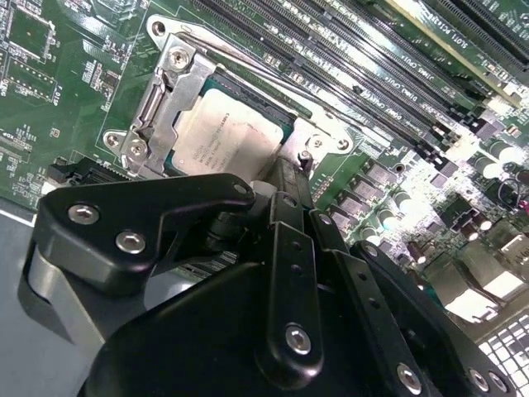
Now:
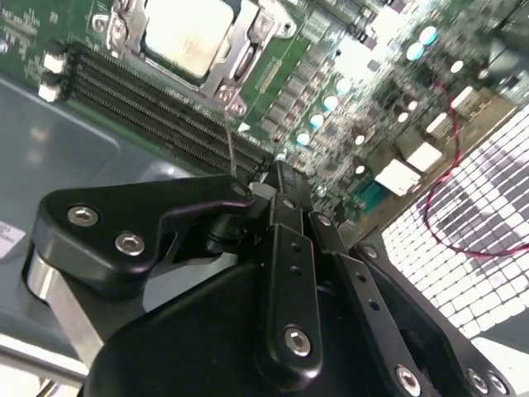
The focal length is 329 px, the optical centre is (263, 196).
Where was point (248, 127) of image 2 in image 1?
hidden
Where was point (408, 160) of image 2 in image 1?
[484, 285]
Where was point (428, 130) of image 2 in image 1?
[503, 250]
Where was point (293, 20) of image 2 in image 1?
[350, 136]
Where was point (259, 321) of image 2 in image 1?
on the gripper
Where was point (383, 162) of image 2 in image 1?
[453, 287]
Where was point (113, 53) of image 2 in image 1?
[129, 172]
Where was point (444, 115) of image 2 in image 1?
[522, 235]
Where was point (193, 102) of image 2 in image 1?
hidden
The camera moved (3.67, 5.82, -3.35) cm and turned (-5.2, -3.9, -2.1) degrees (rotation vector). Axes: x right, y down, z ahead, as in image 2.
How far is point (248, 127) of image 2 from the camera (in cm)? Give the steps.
In image 1: hidden, so can't triangulate
Depth by eye ~ 22.4 cm
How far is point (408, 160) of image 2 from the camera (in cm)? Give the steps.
In image 1: (484, 285)
Lens distortion: small
Without the rotation = (484, 285) rotated by (5.2, 3.9, 2.1) degrees = (510, 266)
Parallax in y = 266 - 160 = 106 px
Pixels from centre = 266 - 196 = 70 px
Depth = (focal length * move down - pixels from centre * move ahead) / parallax = (329 * 5.82 - 70 * (-3.35)) / 106 = (1914.78 - (-234.5)) / 106 = 2149.28 / 106 = 20.3 cm
